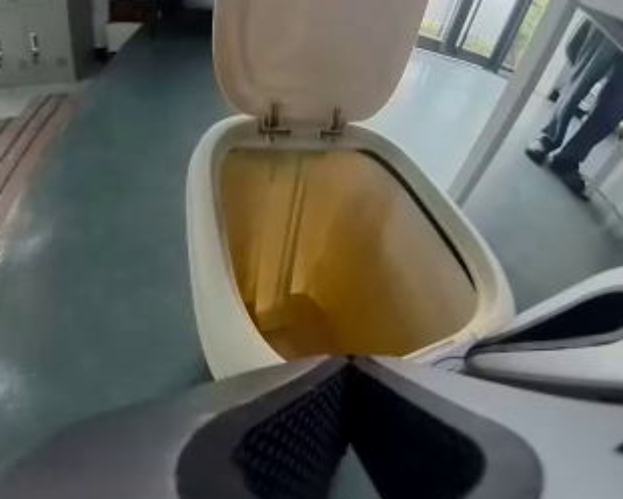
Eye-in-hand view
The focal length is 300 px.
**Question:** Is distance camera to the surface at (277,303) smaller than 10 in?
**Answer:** No

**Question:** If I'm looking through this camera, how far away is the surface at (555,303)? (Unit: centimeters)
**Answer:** Approximately 12.3 cm

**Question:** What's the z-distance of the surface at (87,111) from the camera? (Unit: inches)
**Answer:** Approximately 34.0 in

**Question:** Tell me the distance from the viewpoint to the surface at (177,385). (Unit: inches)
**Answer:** Approximately 18.7 in

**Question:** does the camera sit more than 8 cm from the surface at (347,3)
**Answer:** Yes

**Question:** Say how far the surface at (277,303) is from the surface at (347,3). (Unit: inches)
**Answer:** Approximately 18.0 in

